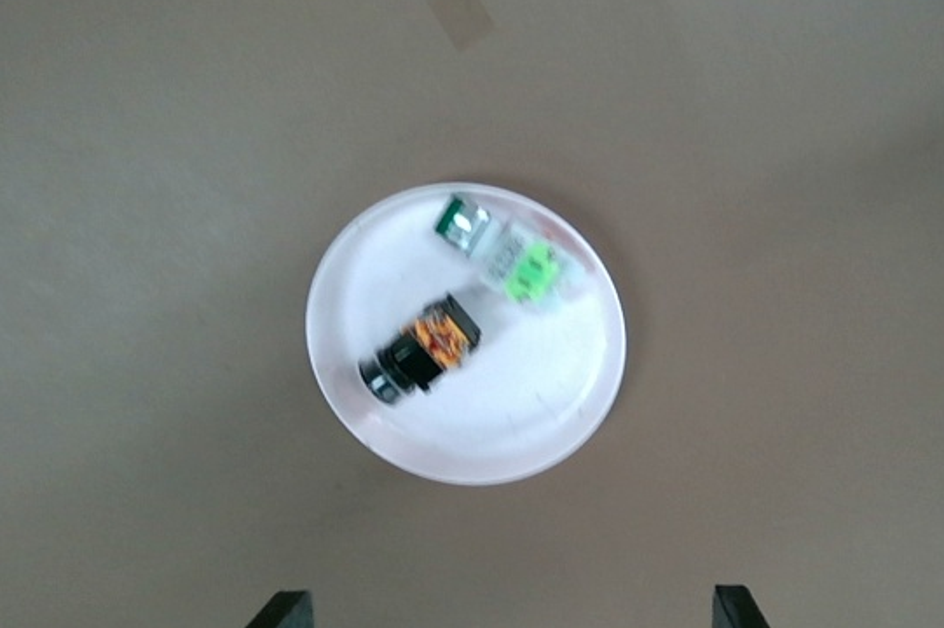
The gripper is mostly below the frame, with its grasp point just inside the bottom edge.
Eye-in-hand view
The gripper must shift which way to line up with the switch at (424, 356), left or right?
Left.
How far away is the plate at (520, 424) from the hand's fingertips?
26.8 centimetres.
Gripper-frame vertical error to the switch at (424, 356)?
Up 3.8 centimetres.
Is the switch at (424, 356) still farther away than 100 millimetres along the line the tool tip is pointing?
Yes.
